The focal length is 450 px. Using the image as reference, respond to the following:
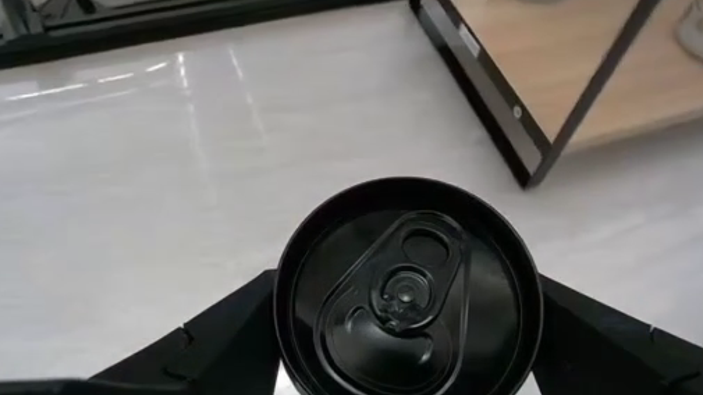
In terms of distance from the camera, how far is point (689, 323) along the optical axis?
9.59 inches

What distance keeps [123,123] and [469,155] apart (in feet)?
0.73

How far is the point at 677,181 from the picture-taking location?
0.29 m

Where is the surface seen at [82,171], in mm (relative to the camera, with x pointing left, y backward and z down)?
(161, -272, -15)

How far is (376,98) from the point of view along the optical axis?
313 millimetres

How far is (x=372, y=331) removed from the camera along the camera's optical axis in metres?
0.10

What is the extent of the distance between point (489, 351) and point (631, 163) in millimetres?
263

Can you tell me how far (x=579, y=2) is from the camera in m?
0.30

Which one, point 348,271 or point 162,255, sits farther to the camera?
point 162,255

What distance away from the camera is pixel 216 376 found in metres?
0.06

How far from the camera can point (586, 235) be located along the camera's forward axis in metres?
0.27

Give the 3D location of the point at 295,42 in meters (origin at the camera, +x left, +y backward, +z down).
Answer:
(0.040, -0.334, -0.113)

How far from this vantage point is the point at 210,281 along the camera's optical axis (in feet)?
0.80

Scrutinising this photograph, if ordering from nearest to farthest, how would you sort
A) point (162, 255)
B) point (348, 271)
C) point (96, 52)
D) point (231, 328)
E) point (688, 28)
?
point (231, 328), point (348, 271), point (162, 255), point (688, 28), point (96, 52)

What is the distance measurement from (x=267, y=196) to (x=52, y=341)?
13.2cm

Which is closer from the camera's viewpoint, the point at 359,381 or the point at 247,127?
the point at 359,381

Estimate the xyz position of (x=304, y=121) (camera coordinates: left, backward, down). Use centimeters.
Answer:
(3.1, -29.9, -5.0)

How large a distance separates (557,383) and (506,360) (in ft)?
0.03

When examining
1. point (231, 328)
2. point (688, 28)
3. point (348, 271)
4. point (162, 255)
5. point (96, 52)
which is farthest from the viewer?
point (96, 52)

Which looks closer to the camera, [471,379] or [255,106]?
[471,379]

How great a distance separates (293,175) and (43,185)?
145 mm

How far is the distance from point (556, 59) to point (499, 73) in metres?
0.04

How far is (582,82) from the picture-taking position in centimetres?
26.4
